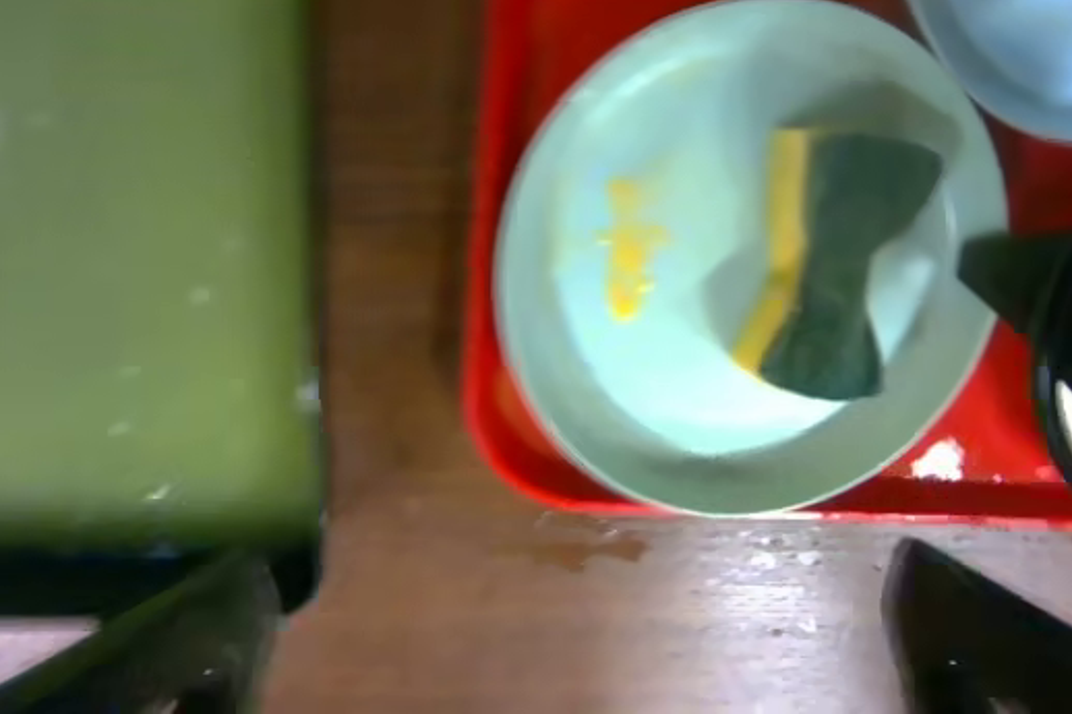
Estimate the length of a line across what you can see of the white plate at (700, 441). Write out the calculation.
Real size ≈ 17.8 cm
Opposite edges: (500, 222), (956, 281)
Size in the image = √((956 − 500)² + (281 − 222)²) = 460 px
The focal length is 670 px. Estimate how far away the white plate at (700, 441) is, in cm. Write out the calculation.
Depth = focal length × real size ÷ size in the image = 670 × 17.8 ÷ 460 = 25.9 cm
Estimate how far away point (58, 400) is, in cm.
23.9
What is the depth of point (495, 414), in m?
0.255
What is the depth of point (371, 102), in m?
0.229
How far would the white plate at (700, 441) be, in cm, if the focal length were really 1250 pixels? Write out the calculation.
Depth = focal length × real size ÷ size in the image = 1250 × 17.8 ÷ 460 = 48.4 cm
